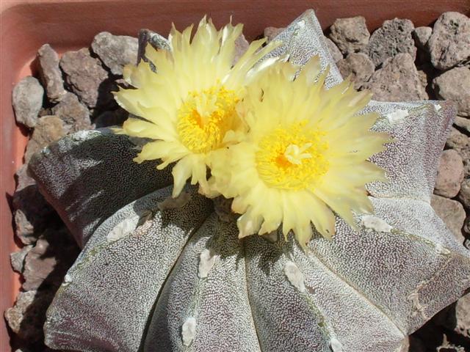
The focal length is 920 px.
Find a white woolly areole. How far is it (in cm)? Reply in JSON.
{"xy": [175, 202], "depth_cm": 32.8}
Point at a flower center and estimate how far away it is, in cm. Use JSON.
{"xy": [291, 157], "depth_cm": 29.4}
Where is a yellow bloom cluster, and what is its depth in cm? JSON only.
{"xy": [254, 130], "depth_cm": 29.1}
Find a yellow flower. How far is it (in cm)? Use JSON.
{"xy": [299, 154], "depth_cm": 29.6}
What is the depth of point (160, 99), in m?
0.304
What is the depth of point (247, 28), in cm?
47.4
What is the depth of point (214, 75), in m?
0.313
